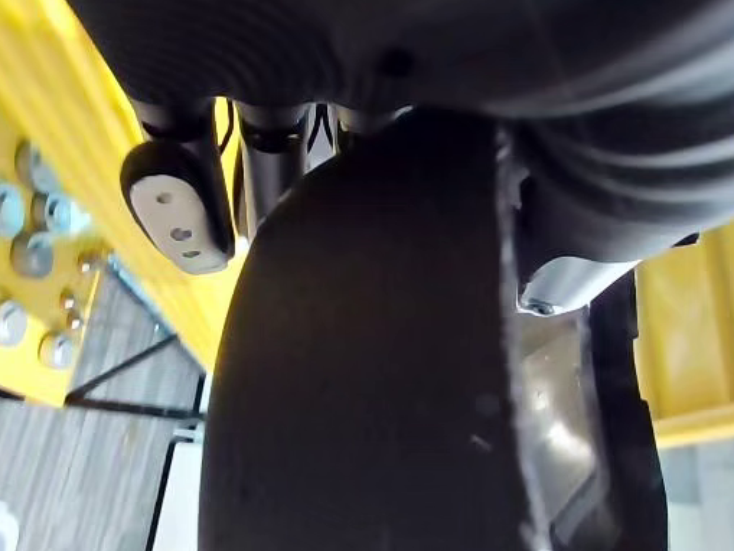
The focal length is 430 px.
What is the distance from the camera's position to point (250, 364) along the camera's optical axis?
6.7cm

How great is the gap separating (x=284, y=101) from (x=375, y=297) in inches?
1.55

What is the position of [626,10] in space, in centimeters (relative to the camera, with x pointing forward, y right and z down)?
(4.8, 2.7, -2.8)

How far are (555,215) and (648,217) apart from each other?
0.013 metres

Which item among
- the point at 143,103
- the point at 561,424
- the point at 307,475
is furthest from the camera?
the point at 561,424

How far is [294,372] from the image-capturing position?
0.206 feet

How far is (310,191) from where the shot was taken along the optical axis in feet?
0.239

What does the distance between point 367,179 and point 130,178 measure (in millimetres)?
51

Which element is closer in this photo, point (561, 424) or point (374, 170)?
point (374, 170)

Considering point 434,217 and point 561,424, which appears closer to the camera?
point 434,217

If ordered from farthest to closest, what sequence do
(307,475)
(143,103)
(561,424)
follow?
(561,424), (143,103), (307,475)

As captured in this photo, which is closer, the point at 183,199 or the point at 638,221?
the point at 638,221

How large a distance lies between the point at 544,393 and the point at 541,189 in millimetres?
100

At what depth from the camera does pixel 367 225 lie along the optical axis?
0.214 feet

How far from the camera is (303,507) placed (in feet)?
0.190

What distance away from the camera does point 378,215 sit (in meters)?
0.065

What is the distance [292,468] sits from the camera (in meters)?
0.059

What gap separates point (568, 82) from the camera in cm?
5.6

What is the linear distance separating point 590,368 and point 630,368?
0.064 feet

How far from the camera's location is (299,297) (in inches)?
2.63

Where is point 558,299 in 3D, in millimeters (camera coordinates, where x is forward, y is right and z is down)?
(93, 41, 5)

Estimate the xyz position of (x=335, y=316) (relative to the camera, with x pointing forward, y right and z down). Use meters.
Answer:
(0.063, -0.005, 0.006)

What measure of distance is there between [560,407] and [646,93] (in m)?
0.133
